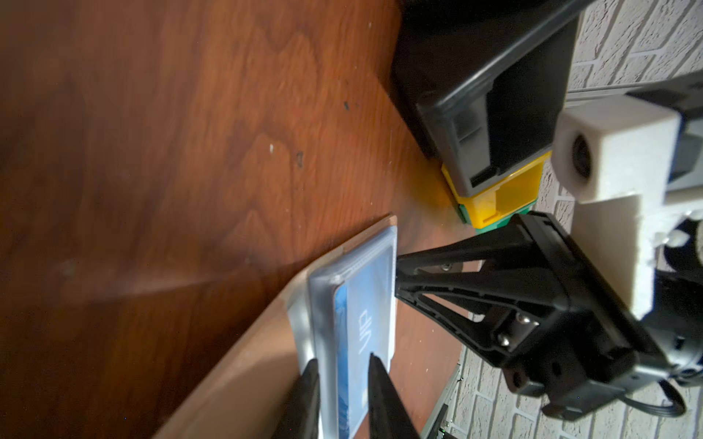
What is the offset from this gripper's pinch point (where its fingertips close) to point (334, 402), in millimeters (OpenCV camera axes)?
(-5, 25, 16)

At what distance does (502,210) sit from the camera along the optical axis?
28.0 cm

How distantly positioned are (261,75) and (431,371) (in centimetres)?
41.7

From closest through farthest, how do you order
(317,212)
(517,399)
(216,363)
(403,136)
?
(216,363), (317,212), (403,136), (517,399)

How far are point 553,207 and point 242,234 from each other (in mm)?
844

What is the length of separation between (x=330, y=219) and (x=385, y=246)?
0.042 meters

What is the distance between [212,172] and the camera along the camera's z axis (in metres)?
0.066

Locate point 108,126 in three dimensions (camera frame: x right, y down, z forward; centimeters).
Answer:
(-4.7, -1.8, 4.9)

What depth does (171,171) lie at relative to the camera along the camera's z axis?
0.193 feet

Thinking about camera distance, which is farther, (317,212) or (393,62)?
(393,62)

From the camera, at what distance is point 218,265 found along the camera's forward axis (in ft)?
0.234

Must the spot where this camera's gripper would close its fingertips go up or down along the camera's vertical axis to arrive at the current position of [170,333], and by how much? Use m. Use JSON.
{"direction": "up", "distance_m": 0.024}

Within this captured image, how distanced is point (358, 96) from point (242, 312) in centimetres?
9.7

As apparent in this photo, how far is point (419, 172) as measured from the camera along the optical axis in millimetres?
191

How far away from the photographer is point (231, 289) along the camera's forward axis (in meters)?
0.076

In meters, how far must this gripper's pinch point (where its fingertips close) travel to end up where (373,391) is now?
0.017

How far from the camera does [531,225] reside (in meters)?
0.155

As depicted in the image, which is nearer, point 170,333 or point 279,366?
point 170,333

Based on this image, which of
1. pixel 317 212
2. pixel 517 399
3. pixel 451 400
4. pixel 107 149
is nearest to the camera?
pixel 107 149

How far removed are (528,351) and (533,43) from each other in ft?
0.479

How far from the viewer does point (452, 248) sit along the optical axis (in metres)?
0.163

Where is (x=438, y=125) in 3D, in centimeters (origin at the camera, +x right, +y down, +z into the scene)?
(4.4, -4.4, 11.6)

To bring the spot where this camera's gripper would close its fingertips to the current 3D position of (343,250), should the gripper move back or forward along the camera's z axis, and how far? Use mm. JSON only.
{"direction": "forward", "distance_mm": 24}

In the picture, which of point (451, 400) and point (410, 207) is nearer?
point (410, 207)

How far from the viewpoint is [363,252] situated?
120mm

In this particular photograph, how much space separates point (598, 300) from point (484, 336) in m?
0.059

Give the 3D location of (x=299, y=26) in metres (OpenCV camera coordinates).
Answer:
(-0.016, -0.062, 0.082)
